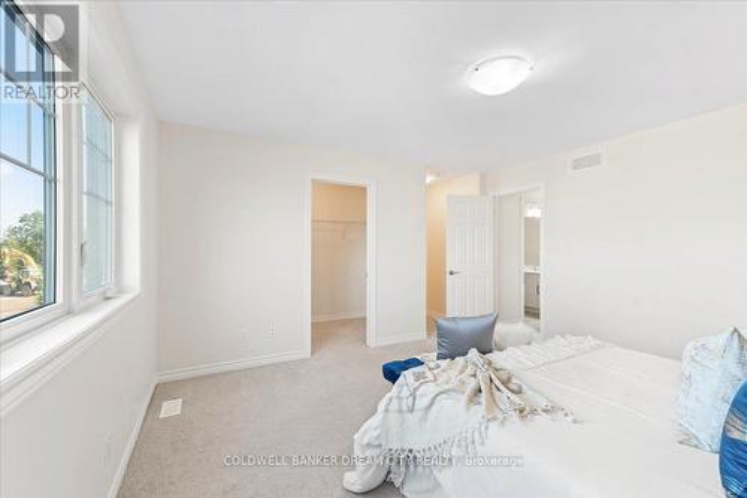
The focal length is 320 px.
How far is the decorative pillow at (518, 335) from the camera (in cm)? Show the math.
Opposite edges: (493, 336), (538, 335)
Physical size ≈ 38.7 cm
Apparent size = √((538 - 493)² + (336 - 335)²) = 45 px
Distance from the camera = focal length × physical size / apparent size = 320 × 38.7 / 45 = 275.2 cm
